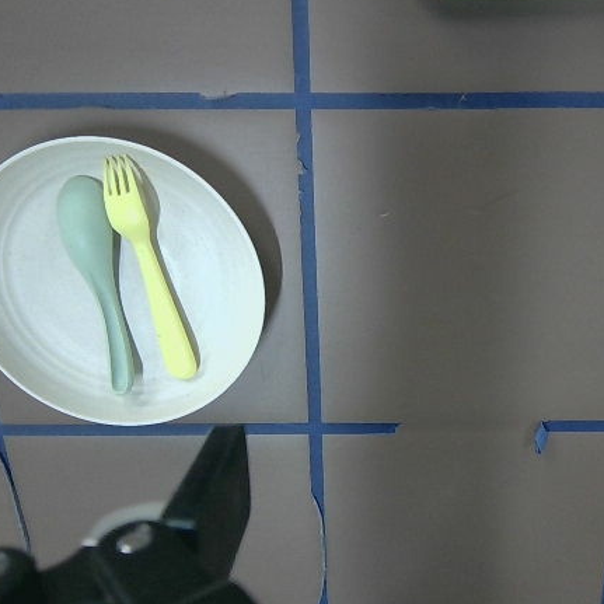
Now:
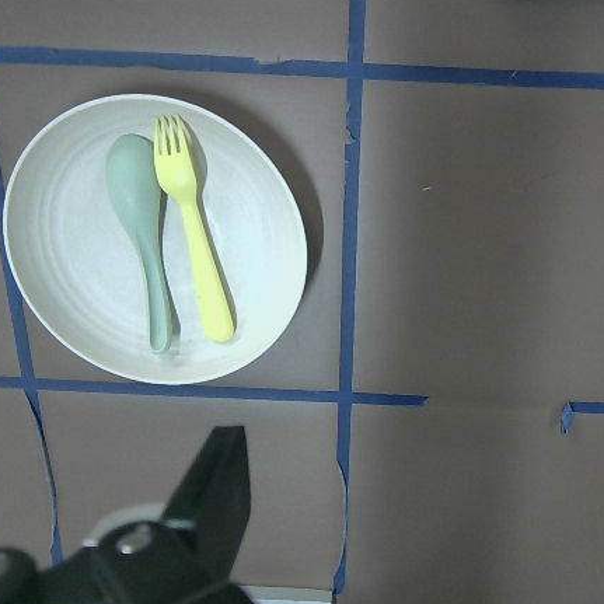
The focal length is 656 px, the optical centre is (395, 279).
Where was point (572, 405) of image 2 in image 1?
[546, 425]
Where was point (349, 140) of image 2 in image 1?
[302, 171]
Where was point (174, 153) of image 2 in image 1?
[124, 193]
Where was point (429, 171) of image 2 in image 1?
[385, 198]
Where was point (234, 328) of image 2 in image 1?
[197, 365]
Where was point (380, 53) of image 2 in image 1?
[327, 83]
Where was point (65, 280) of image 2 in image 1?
[22, 326]
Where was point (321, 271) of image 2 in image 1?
[282, 303]
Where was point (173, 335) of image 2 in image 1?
[135, 375]
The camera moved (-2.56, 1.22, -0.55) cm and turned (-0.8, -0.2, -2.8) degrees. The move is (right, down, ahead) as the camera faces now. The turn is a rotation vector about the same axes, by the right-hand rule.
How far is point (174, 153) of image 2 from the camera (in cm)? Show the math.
Same point in image 1: (124, 193)
Lens distortion: small
Without the rotation = (124, 193) rotated by (0.8, 0.2, 2.8) degrees = (131, 171)
Disparity in x = 131 − 174 = -43 px
Pixels from centre = 131 − 395 = -264 px
Depth = (focal length × move right − pixels from centre × move ahead) / disparity = (656 × (-2.56) − (-264) × (-0.55)) / (-43) = (-1679.36 − 145.2) / (-43) = -1824.56 / (-43) = 42.4 cm
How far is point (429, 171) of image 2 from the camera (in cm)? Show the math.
Same point in image 1: (385, 198)
Lens distortion: small
Without the rotation = (385, 198) rotated by (0.8, 0.2, 2.8) degrees = (391, 188)
Disparity in x = 391 − 429 = -38 px
Pixels from centre = 391 − 395 = -4 px
Depth = (focal length × move right − pixels from centre × move ahead) / disparity = (656 × (-2.56) − (-4) × (-0.55)) / (-38) = (-1679.36 − 2.2) / (-38) = -1681.56 / (-38) = 44.3 cm
